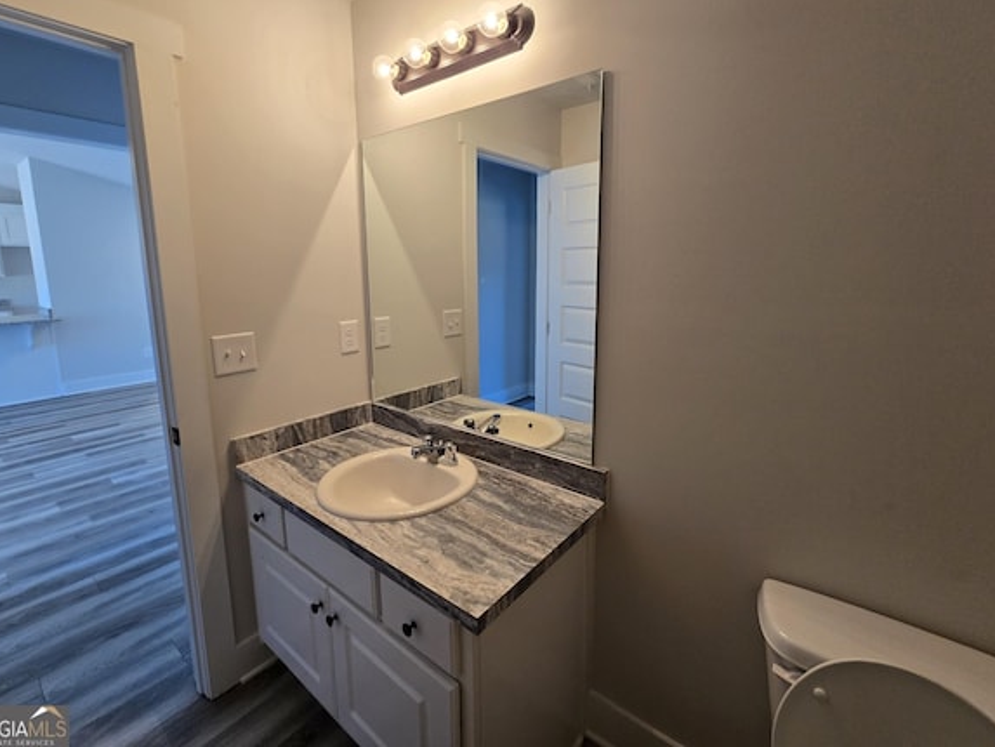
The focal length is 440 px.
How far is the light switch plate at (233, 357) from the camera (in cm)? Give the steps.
Edge pixels: (212, 357), (256, 352)
Physical span ≈ 14.3 cm
Span in pixels = √((256 − 212)² + (357 − 352)²) = 44 px
Depth = focal length × physical span / span in pixels = 440 × 14.3 / 44 = 143.0 cm
